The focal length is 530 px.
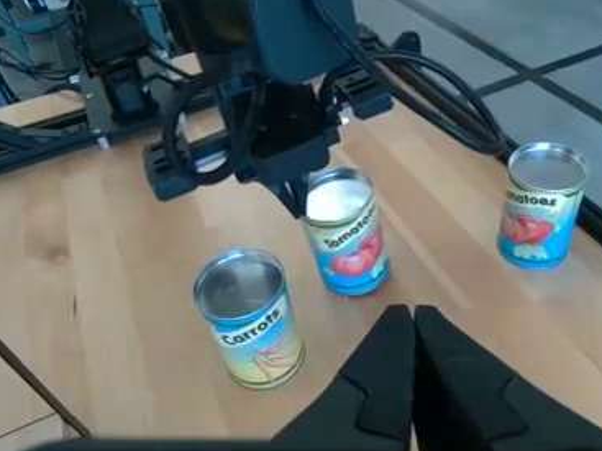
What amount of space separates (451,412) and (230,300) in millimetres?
322

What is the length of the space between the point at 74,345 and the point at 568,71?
8.007ft

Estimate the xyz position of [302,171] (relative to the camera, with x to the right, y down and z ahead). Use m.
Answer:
(0.002, -0.036, 0.354)

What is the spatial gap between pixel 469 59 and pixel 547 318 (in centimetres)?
233.8

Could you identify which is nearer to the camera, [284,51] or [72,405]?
[284,51]

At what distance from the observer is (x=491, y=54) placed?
2533 millimetres

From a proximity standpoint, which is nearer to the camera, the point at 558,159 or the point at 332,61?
the point at 332,61

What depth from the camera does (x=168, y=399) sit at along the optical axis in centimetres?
45.0

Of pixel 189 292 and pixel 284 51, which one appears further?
pixel 189 292

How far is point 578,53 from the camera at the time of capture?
242.5 cm

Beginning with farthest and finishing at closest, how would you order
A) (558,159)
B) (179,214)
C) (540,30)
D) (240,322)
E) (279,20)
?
1. (540,30)
2. (179,214)
3. (558,159)
4. (240,322)
5. (279,20)

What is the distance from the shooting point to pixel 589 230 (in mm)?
498

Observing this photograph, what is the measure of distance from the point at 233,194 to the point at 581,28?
8.755 feet

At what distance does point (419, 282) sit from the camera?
0.49 m

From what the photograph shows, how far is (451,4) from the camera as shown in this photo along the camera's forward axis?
3.03 metres

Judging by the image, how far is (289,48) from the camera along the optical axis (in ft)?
0.89

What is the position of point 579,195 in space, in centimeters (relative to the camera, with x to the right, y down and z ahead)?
(23.6, -2.5, 42.7)

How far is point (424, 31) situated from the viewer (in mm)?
2804

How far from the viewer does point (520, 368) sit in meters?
0.41

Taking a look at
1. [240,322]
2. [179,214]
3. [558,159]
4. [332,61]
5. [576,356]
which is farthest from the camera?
[179,214]

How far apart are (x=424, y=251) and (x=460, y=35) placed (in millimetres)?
2530

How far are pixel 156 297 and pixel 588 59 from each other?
249.8cm

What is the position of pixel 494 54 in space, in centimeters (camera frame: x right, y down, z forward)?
(95.1, -83.8, 252.9)
